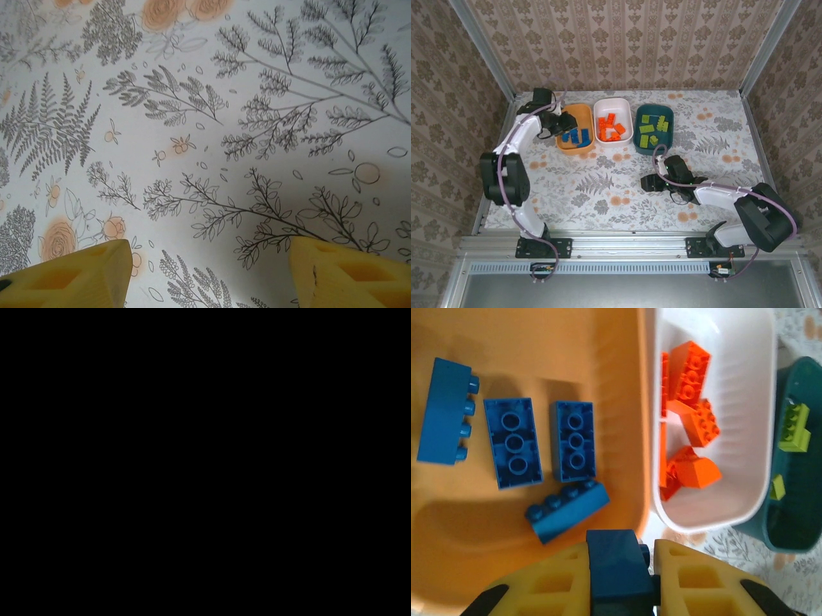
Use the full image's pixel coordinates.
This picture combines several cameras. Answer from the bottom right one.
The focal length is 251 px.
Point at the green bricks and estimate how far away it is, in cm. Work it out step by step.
Location: (793, 427)
Edge pixels: (792, 452), (802, 402)
Apparent span = sqrt((802 - 792)^2 + (452 - 402)^2) = 51 px
Real span ≈ 7.4 cm
Distance from the camera = focal length * real span / apparent span = 251 * 7.4 / 51 = 36.4 cm
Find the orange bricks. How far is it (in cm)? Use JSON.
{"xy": [693, 368], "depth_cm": 25.1}
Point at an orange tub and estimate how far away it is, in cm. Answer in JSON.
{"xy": [571, 359], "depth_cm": 21.8}
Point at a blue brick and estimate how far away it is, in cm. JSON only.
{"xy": [613, 561], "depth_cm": 8.1}
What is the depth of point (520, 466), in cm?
18.5
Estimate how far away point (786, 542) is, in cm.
33.7
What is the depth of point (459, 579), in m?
0.154
